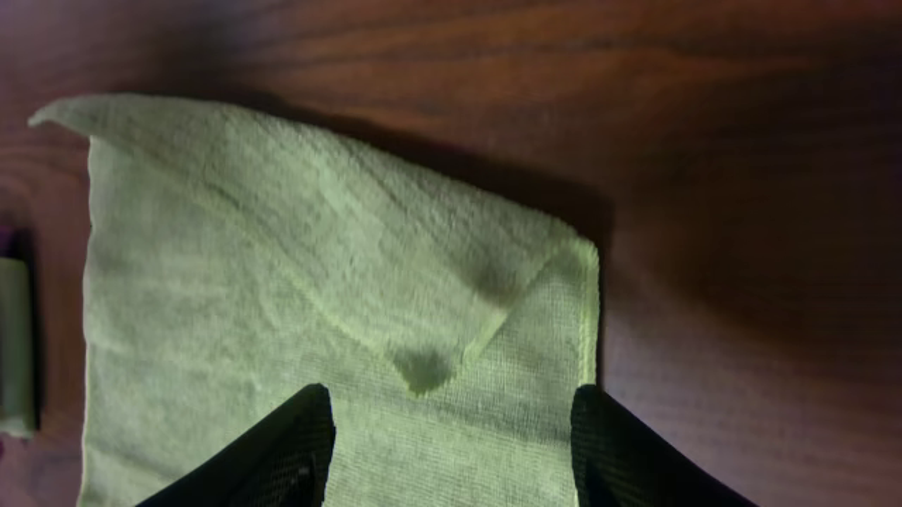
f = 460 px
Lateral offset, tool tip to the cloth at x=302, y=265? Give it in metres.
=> That's 0.058 metres left.
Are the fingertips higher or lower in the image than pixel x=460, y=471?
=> In the image, the fingertips appear higher than pixel x=460, y=471.
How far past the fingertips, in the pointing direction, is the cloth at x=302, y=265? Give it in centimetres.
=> 9.1 centimetres from the fingertips.
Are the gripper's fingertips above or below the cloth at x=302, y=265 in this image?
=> In the image, the gripper's fingertips are below the cloth at x=302, y=265.
